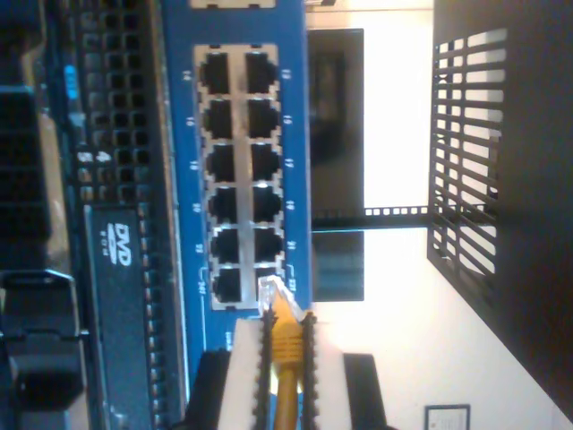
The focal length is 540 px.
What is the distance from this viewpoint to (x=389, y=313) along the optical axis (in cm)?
293.1

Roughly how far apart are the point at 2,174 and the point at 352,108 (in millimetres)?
2425

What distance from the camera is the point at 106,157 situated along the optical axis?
0.16 meters

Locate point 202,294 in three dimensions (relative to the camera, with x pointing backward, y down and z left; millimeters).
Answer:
(-184, 28, 31)

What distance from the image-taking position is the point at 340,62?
2.47m

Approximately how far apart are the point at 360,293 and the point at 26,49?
9.350 ft

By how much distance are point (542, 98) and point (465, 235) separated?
0.578 feet

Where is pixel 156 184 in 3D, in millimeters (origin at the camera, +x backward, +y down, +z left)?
(-166, -9, 42)

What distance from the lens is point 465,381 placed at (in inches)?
120.05

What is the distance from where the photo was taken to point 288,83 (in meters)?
0.17

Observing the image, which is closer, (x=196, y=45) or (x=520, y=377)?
(x=196, y=45)

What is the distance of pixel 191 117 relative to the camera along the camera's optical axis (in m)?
0.17

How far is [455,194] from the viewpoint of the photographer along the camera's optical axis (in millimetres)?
515

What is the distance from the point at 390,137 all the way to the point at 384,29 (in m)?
0.43

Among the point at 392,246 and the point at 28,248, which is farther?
the point at 392,246

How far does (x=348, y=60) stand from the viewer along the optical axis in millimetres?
2463

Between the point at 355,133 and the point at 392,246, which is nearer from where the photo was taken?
the point at 355,133

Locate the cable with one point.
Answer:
(284, 354)
